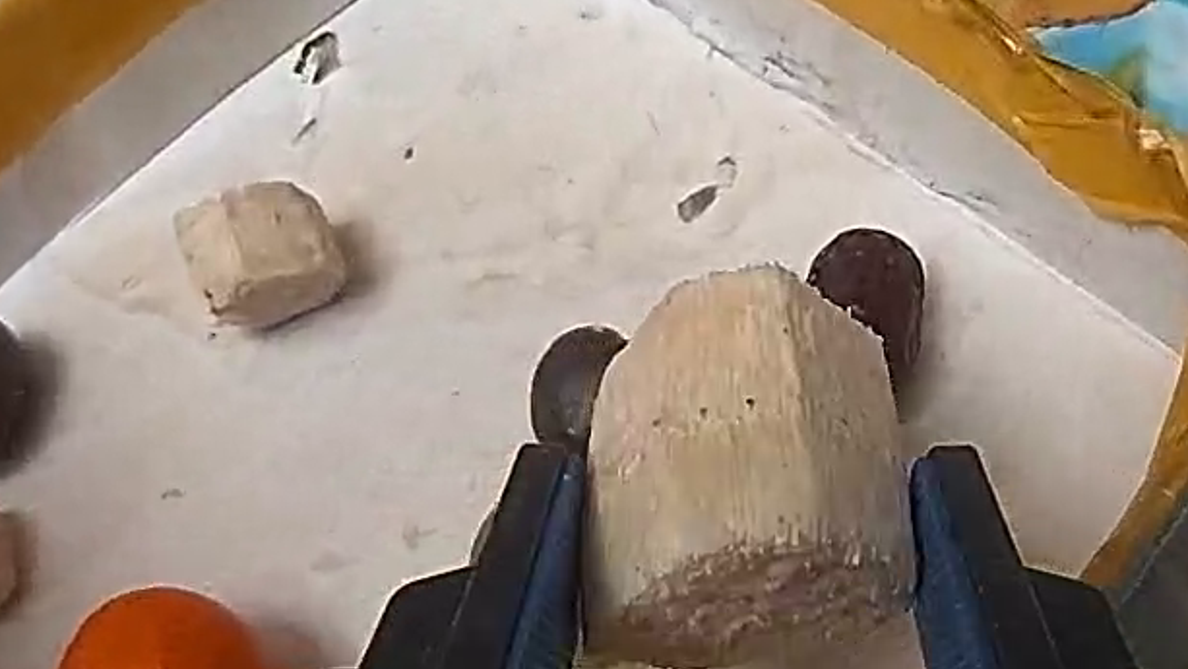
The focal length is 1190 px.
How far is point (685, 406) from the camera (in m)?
0.111
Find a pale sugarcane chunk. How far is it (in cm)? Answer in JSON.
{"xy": [747, 446], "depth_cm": 10.5}
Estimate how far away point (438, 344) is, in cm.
18.6
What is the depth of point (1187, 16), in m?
0.215
